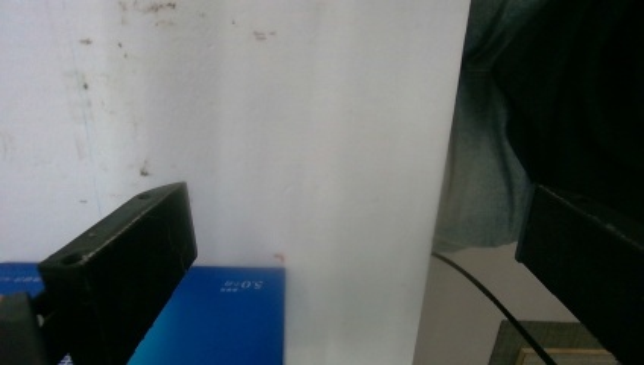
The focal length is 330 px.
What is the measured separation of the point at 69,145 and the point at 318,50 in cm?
20.9

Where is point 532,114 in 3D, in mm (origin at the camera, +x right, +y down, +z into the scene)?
(219, -71, 342)

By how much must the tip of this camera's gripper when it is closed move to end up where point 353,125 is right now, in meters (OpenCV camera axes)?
(0.016, -0.055, 0.160)

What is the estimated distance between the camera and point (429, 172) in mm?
292

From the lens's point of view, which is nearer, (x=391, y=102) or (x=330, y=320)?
(x=391, y=102)

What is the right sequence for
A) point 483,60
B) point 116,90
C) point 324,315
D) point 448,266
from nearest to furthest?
point 116,90
point 324,315
point 483,60
point 448,266

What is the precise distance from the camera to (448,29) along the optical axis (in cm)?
25.8

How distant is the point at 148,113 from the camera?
256 millimetres

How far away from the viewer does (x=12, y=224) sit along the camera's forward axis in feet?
0.89

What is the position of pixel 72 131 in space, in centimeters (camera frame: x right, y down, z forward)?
(-19.5, -4.0, 25.5)

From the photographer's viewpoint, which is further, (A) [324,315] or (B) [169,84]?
(A) [324,315]

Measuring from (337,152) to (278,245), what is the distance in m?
0.10

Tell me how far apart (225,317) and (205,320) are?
1.3cm

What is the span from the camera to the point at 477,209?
39.7 centimetres

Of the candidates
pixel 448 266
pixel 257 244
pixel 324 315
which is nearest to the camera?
pixel 257 244

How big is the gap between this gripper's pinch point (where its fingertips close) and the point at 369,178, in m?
0.18

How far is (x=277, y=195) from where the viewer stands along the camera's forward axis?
285mm

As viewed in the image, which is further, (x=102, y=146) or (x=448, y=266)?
(x=448, y=266)

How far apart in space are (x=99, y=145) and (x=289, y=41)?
6.72 inches

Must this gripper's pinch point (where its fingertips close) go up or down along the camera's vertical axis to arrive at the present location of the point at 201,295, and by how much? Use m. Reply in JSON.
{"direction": "down", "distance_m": 0.081}

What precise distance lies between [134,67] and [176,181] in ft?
0.30

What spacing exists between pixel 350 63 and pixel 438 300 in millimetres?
1068

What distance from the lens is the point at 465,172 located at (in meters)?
0.40

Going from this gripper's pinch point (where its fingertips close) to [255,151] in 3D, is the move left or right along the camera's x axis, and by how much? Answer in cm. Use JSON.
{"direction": "left", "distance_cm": 6.4}

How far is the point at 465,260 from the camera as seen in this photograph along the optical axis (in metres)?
1.08

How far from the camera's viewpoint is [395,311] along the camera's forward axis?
33.2 centimetres

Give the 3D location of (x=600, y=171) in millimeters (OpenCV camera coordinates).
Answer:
(265, -11, 311)
